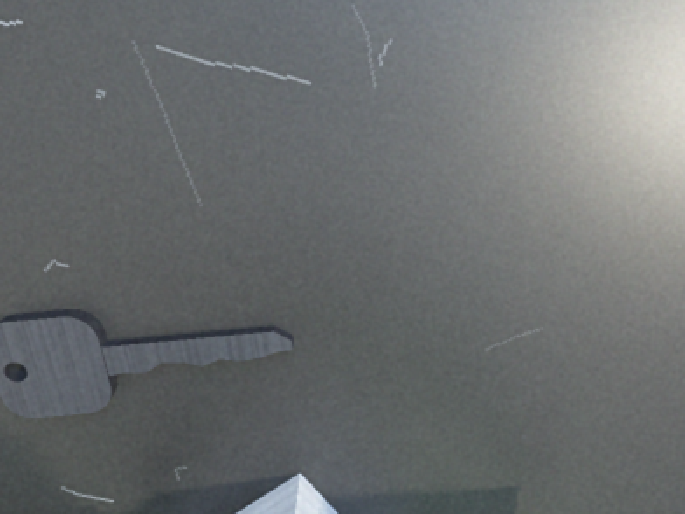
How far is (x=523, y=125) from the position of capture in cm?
11.1

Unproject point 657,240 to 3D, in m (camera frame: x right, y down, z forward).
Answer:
(0.059, -0.003, 0.117)

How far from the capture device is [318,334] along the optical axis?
125 millimetres

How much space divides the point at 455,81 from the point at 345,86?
18mm

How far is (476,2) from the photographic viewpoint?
0.344 ft

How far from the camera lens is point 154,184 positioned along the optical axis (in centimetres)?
11.6

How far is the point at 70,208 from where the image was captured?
117 millimetres

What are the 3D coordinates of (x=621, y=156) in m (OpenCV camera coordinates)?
(0.049, -0.018, 0.112)

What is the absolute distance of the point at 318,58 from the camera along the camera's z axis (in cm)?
10.8

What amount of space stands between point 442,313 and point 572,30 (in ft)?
0.178

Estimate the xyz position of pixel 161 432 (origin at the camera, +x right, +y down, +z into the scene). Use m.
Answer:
(-0.035, 0.035, 0.132)

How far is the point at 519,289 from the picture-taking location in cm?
12.1

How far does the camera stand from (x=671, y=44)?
0.348ft

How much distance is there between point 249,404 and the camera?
13.0 cm
